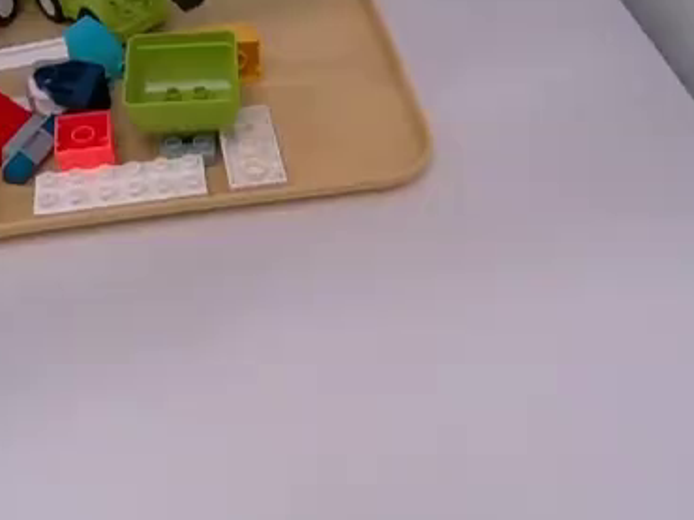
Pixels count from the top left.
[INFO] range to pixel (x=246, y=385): 34.6 cm
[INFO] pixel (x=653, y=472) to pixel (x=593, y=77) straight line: 27.5 cm
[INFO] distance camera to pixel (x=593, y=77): 51.0 cm
